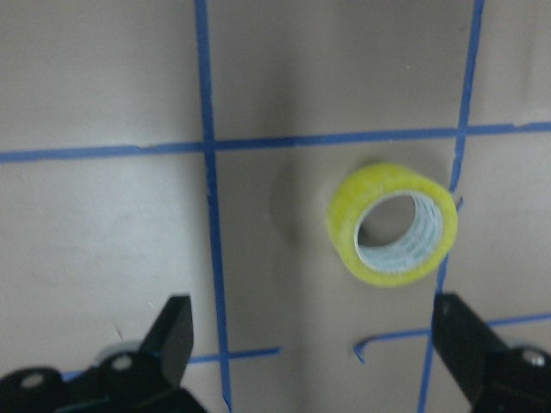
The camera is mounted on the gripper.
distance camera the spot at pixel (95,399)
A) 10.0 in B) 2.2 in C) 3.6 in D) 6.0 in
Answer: C
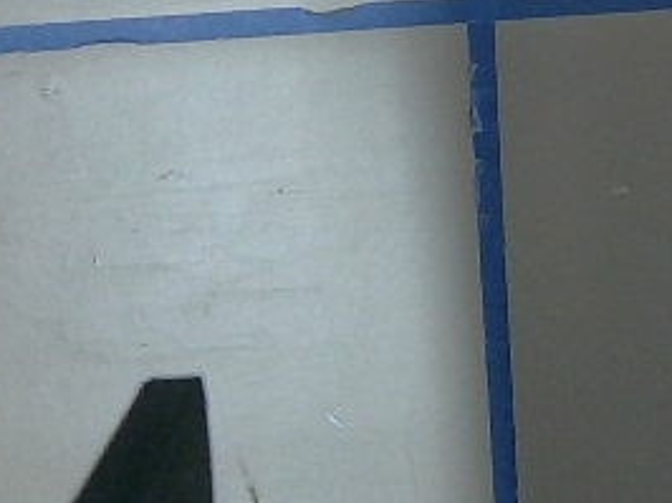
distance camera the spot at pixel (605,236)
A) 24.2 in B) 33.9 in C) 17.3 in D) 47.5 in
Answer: C
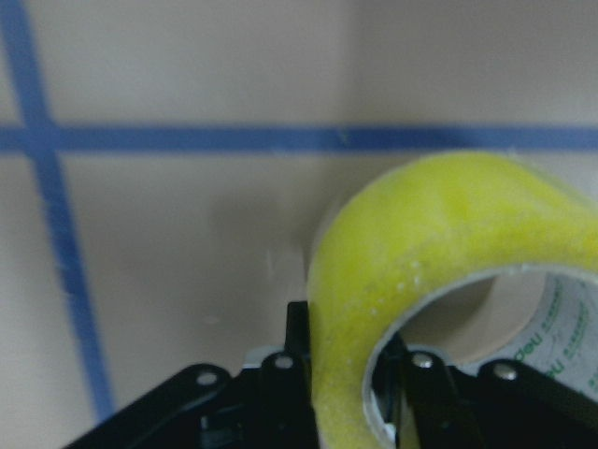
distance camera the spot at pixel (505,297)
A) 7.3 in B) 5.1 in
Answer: A
